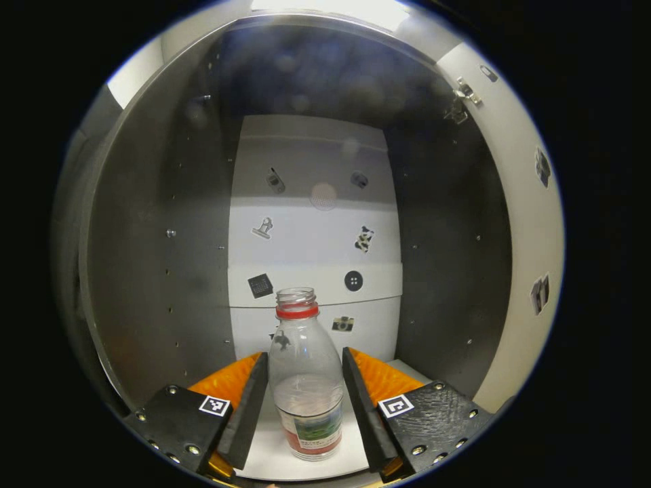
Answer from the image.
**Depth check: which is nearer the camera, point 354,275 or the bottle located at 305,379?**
The bottle located at 305,379

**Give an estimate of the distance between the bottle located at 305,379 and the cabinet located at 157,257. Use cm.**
Roughly 14.5 cm

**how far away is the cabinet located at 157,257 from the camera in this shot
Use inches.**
Roughly 5.0 in

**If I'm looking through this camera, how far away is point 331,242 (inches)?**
Roughly 16.8 in

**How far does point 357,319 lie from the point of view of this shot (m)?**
Roughly 0.424 m

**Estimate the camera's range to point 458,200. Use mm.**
Roughly 287 mm

